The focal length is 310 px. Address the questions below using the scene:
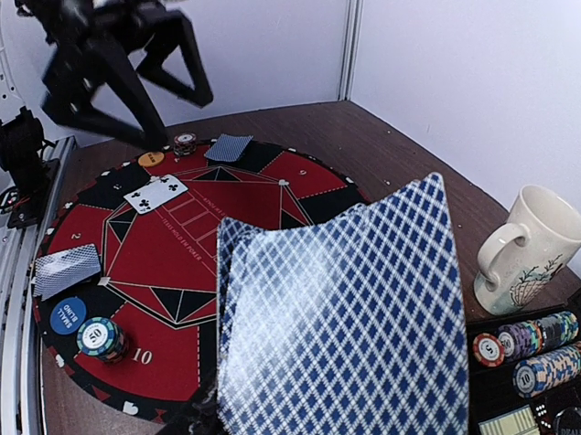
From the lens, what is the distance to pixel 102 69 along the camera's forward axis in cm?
12.8

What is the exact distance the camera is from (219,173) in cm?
48.3

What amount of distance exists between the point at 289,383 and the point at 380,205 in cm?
5.0

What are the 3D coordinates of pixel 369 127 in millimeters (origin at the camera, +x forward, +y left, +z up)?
(661, -176, 202)

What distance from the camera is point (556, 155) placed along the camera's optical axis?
355 mm

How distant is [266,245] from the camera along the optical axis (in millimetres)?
92

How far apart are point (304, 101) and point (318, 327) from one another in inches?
32.11

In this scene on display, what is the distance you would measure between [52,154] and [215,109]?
397mm

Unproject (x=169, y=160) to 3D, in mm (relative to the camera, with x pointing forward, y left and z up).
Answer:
(510, 211, 99)

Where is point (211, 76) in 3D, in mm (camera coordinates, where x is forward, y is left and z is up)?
(649, 182, 325)

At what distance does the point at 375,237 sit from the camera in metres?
0.075

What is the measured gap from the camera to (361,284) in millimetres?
71

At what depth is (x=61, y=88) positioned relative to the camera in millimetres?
133

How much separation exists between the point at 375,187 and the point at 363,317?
437 millimetres

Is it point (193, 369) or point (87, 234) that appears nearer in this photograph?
point (193, 369)

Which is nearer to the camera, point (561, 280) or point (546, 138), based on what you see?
point (561, 280)

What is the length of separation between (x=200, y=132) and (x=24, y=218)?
1.234 feet

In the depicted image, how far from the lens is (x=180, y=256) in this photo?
1.147ft

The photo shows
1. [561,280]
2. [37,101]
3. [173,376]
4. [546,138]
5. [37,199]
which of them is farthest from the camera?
[37,101]

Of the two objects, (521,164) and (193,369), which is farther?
(521,164)

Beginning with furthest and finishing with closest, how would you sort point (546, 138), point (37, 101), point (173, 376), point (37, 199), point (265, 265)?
point (37, 101), point (37, 199), point (546, 138), point (173, 376), point (265, 265)

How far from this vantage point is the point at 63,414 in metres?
0.192

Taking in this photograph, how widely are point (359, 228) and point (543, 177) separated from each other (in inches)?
19.78
